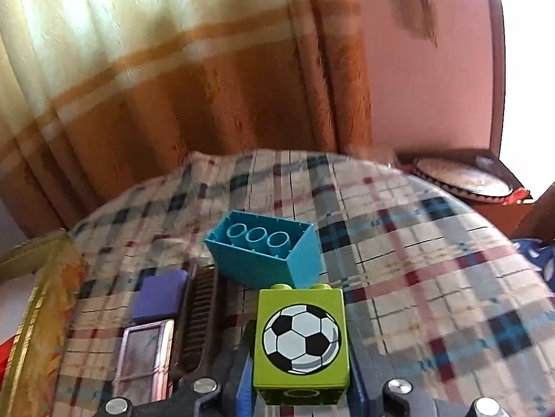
To make the purple block near 159,295 bump the green block near 301,344 by a sideways shove, should the shove go rightward or leftward, as the camera sees it?
=> rightward
If the purple block near 159,295 were picked up and set down right beside the green block near 301,344, would it have moved mostly toward the camera or away from the camera?
=> toward the camera
A shout from the camera bounces off each object. Which of the dark comb or the green block near 301,344 sends its echo back slower?
=> the dark comb
Scanning the photo from the right edge inward, does the green block near 301,344 show up later than the purple block near 159,295?
=> no
